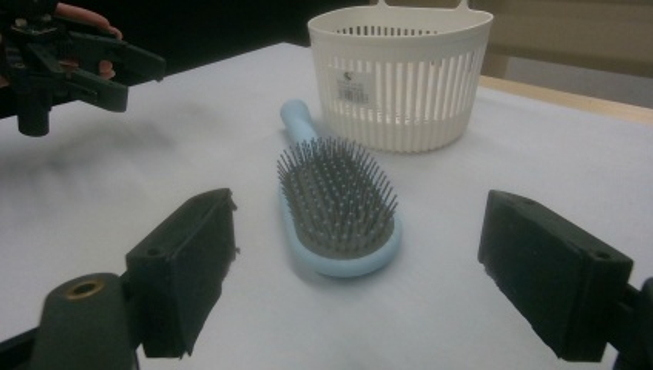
How much distance separates the camera from the surface at (176, 302)? Use mm.
65
the camera and the surface at (83, 148) less than 900 millimeters apart?
Yes.
How far does the basket near (401, 79) lie from the point of view of this shot? Use mm.
257
What depth would a depth sensor at the camera report for the surface at (408, 80)? Use mm.
258
If you stretched a string from the basket near (401, 79) straight to the surface at (176, 302), how long would it be? Use mm.
235
Next: the surface at (228, 37) or the surface at (630, 162), which is closer to the camera?
surface at (630, 162)
